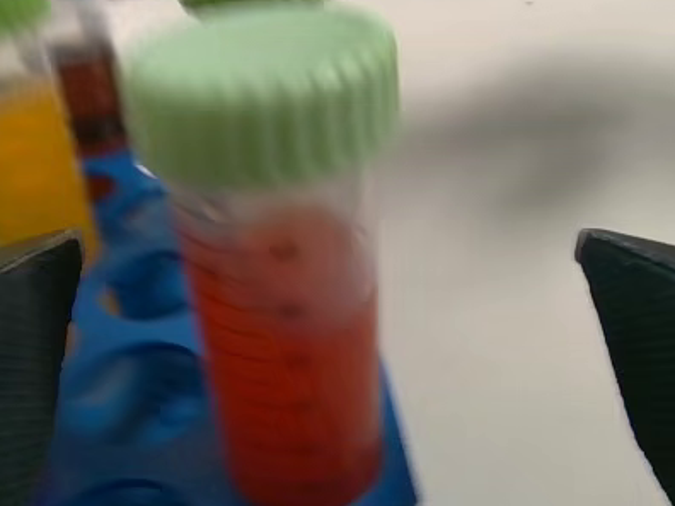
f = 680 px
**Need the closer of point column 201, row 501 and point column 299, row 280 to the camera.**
point column 299, row 280

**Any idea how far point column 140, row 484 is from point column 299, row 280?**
about 0.05m

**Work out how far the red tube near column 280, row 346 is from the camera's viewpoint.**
about 0.09m

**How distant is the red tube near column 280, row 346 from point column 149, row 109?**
about 0.04m

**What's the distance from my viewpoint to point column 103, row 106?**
about 0.21m

